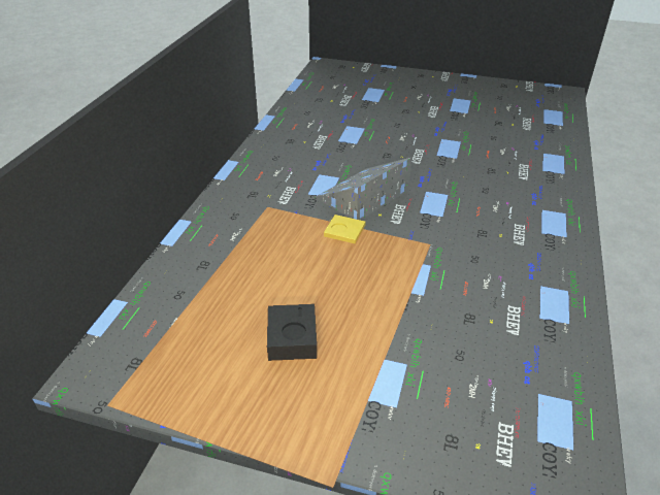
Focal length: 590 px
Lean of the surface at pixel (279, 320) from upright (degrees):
89°
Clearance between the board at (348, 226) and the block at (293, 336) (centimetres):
20 cm
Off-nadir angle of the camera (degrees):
51°
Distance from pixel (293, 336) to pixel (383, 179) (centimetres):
40 cm
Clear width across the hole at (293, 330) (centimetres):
4 cm
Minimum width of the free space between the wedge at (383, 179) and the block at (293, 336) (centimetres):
26 cm
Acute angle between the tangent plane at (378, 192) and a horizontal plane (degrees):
90°
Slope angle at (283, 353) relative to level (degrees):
90°
